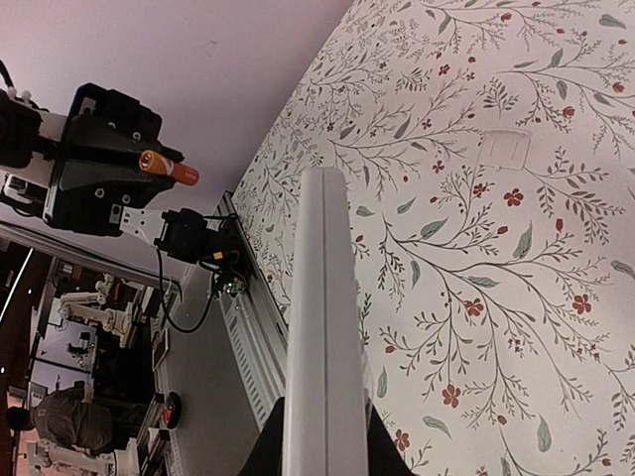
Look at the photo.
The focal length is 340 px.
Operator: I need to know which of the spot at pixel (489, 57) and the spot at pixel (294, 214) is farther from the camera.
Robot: the spot at pixel (294, 214)
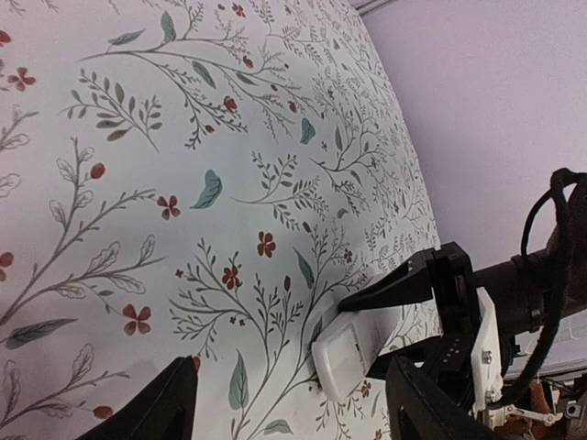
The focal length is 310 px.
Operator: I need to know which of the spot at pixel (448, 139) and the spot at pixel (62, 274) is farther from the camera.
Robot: the spot at pixel (448, 139)
